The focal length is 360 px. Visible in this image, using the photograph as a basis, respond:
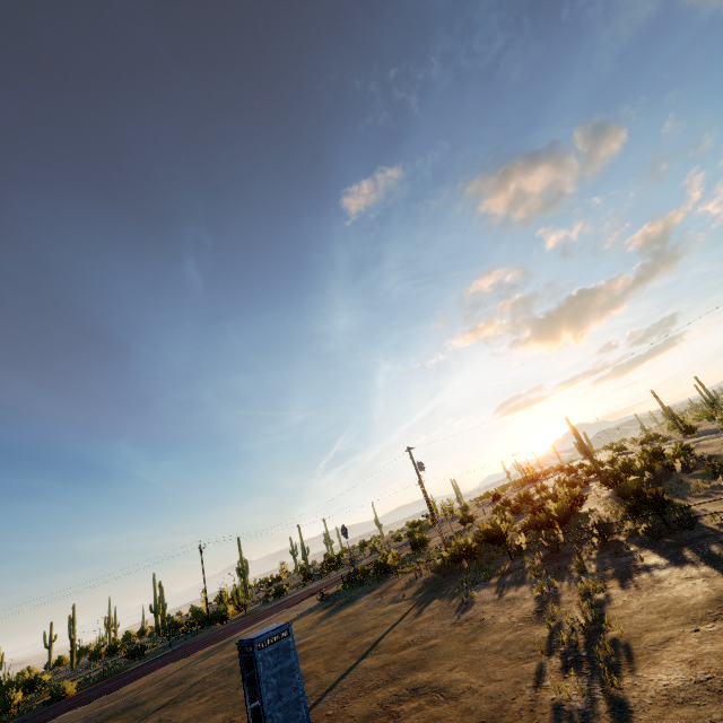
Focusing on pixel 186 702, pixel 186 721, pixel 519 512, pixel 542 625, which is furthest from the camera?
pixel 519 512

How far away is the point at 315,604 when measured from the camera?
28.1m

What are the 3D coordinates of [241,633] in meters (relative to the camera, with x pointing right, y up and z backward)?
(-9.15, -20.67, -27.50)

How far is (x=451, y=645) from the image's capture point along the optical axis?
38.6ft

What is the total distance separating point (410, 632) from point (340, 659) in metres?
2.91

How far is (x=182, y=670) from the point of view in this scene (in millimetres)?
21766

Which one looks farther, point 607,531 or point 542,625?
point 607,531

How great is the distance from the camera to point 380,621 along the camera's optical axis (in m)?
17.3

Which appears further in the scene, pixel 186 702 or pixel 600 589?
pixel 186 702

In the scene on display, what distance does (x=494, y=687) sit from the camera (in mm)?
8391

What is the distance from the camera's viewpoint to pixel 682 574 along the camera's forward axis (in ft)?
35.0

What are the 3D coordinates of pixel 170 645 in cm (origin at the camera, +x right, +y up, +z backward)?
(-1816, -2694, -3428)

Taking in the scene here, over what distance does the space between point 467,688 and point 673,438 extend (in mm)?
82168

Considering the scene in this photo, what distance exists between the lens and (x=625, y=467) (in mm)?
35406

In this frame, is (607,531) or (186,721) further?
(607,531)

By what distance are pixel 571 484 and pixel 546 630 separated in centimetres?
3815

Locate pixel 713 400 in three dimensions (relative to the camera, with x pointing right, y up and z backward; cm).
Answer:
(7356, -815, -7556)

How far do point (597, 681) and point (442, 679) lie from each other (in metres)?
4.12

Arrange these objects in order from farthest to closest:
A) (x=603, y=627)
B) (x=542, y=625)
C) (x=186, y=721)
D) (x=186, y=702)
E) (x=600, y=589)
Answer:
1. (x=186, y=702)
2. (x=186, y=721)
3. (x=600, y=589)
4. (x=542, y=625)
5. (x=603, y=627)

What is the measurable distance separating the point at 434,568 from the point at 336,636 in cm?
863

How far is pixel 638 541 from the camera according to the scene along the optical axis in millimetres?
15359

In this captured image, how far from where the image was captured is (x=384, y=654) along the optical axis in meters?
13.0

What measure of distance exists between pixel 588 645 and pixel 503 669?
212cm
